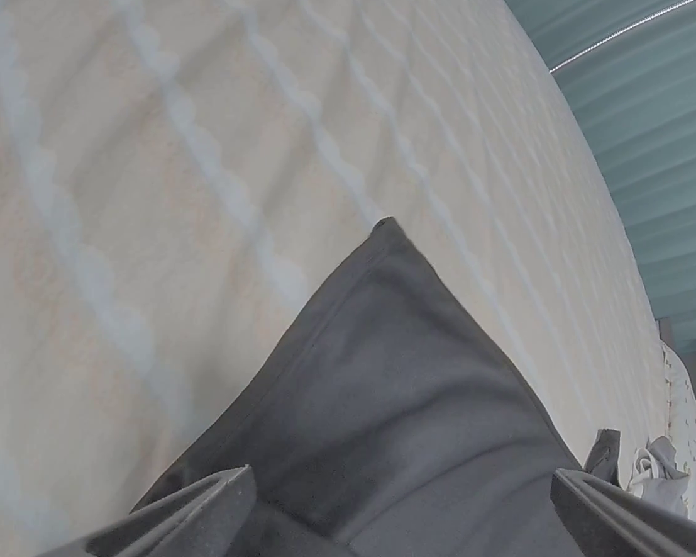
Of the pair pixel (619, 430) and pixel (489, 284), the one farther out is pixel (619, 430).
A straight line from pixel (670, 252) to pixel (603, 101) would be 30.0 in long.
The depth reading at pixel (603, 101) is 39.3 in.
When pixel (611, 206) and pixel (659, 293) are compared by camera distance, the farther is pixel (659, 293).
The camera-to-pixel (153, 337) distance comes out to 5.0 in.
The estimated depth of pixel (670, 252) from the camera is 42.6 in.
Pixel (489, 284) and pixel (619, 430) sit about 18.7 in from each other.
